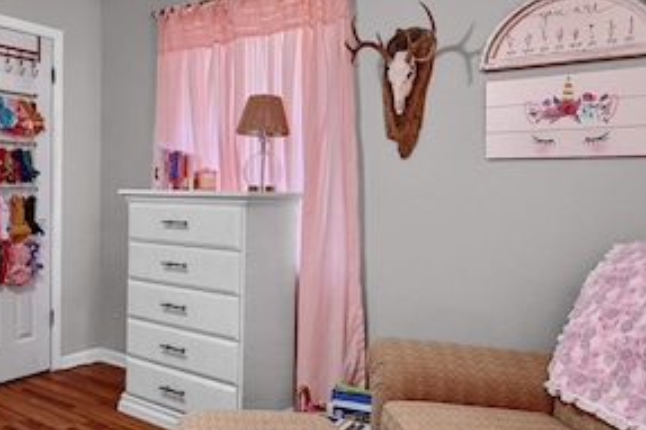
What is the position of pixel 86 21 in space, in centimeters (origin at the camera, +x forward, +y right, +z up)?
(389, -161, 133)

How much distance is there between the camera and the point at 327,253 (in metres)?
3.16

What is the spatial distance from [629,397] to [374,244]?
4.06ft

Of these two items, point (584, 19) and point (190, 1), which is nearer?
point (584, 19)

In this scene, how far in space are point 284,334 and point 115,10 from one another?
2.46m

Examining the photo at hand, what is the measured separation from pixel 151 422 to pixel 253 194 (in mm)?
1317

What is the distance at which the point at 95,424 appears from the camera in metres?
2.99

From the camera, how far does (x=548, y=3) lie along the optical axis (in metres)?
2.68

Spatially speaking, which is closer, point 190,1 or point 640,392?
point 640,392

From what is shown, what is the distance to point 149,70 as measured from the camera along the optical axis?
12.4ft

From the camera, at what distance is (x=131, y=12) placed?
3866mm

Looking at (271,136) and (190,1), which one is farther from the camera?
(190,1)

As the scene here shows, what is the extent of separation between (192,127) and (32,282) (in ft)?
4.67

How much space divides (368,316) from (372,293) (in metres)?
0.11

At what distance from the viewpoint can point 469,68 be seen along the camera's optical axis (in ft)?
9.38

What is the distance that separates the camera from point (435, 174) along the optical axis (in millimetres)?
2948

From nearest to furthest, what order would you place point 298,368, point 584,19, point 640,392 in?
point 640,392
point 584,19
point 298,368

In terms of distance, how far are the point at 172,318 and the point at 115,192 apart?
1.32 meters

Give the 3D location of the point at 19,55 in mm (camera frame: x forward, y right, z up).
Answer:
(3435, -1874, 993)

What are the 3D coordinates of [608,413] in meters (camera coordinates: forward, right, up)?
(2.12, 0.80, -0.58)

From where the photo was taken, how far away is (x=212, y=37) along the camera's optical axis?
11.4 feet

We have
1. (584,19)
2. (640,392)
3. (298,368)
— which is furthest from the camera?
(298,368)

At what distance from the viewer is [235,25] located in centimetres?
340
